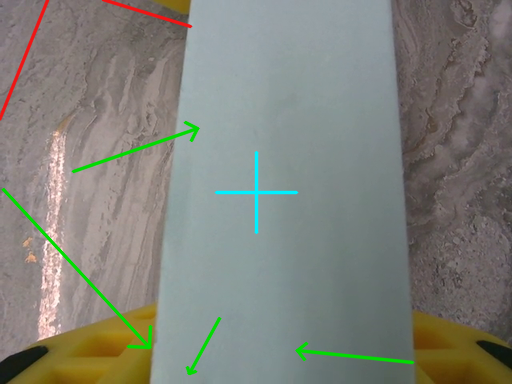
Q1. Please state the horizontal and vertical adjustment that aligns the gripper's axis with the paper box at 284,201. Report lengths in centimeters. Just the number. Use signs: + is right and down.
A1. [0.4, -4.6]

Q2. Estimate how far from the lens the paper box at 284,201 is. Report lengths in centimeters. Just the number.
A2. 5.8

